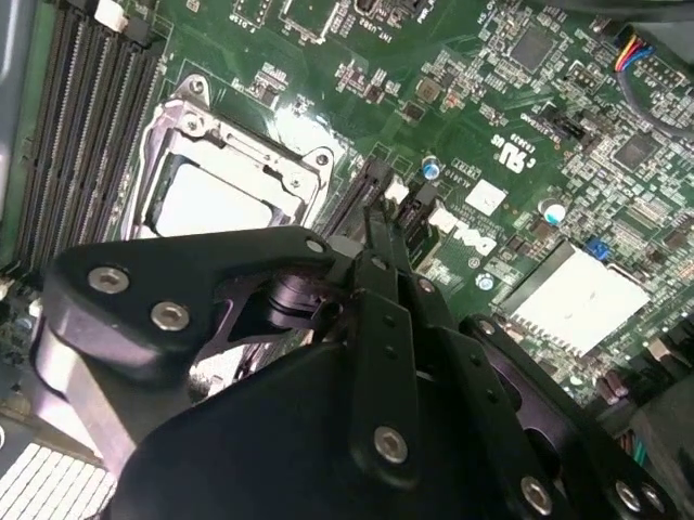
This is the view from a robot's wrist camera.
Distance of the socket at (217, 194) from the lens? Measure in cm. 18.1 centimetres
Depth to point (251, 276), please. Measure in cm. 9.6 centimetres
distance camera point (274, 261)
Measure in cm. 10.1 centimetres
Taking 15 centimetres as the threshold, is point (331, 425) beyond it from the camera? no
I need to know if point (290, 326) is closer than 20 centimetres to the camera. yes
